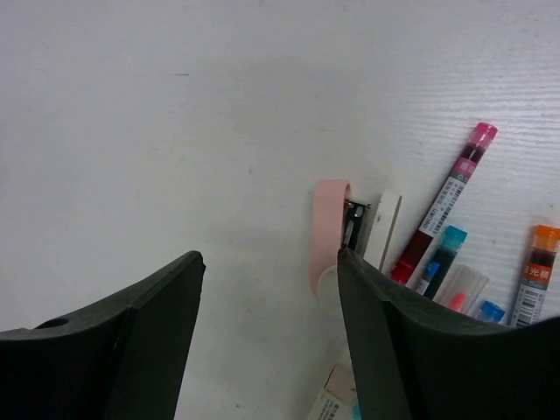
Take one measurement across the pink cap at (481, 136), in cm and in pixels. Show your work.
Actual span ≈ 1.0 cm
Edge pixels: (478, 144), (488, 124)
Span in the image = √((488 - 478)² + (144 - 124)²) = 22 px
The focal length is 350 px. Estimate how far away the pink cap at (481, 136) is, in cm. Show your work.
Distance = focal length · actual span / span in the image = 350 · 1.0 / 22 = 15.9 cm
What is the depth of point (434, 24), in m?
0.174
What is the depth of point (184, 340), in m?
0.120
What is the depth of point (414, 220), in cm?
17.8
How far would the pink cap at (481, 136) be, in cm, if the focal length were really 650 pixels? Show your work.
Distance = focal length · actual span / span in the image = 650 · 1.0 / 22 = 29.5 cm
